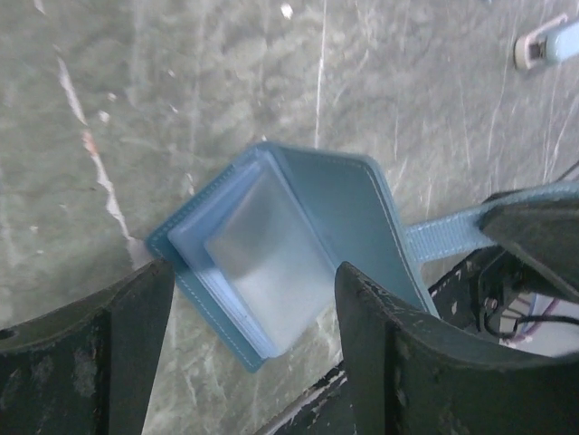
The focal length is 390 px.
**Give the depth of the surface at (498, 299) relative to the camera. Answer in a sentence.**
From where the picture was taken, the surface at (498, 299) is about 396 mm away.

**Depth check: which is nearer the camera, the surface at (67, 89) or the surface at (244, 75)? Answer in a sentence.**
Between the surface at (67, 89) and the surface at (244, 75), the one more in the foreground is the surface at (67, 89).

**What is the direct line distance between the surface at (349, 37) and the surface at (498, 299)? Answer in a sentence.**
The straight-line distance between the surface at (349, 37) and the surface at (498, 299) is 301 mm.

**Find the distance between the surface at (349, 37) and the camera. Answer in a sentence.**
From the viewpoint of this photo, the surface at (349, 37) is 237 mm away.

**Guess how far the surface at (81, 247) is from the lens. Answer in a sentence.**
The z-distance from the camera to the surface at (81, 247) is 157 mm.

